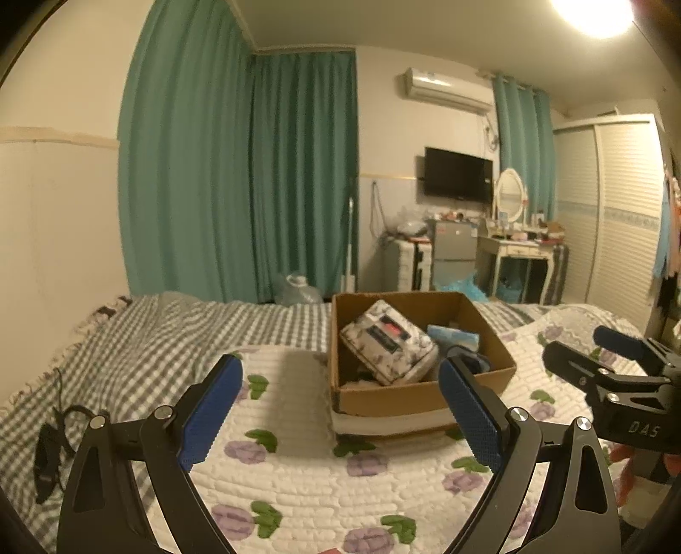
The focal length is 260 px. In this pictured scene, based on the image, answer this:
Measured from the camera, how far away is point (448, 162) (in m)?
1.959

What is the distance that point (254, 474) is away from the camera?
8.50 inches

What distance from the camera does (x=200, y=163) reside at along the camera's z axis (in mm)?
1132

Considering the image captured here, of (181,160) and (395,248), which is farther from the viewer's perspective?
(395,248)

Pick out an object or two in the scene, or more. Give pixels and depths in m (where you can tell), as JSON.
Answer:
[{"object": "light blue tissue pack", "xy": [454, 335], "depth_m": 0.321}, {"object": "brown cardboard box", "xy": [425, 398], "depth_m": 0.241}, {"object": "flowered quilt", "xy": [297, 477], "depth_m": 0.225}, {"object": "grey checked blanket", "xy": [127, 341], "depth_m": 0.425}, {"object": "floral pouch", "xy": [389, 341], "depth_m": 0.327}, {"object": "black cable", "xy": [51, 444]}]

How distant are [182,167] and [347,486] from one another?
4.228ft

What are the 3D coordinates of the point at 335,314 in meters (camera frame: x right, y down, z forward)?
(-0.003, 0.039, 0.364)

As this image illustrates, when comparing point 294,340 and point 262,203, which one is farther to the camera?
point 262,203

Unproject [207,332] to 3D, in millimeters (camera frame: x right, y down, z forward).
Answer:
(-248, 87, 451)

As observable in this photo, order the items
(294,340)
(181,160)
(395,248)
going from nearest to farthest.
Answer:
1. (294,340)
2. (181,160)
3. (395,248)

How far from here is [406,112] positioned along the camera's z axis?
6.206 ft

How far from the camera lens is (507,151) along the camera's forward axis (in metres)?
1.926

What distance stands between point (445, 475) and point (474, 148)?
258.5 cm

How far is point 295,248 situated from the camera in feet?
7.416

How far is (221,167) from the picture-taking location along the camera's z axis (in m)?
1.405

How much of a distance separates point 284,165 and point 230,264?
1.009 m

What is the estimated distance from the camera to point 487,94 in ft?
5.531

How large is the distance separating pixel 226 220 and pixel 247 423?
60.65 inches
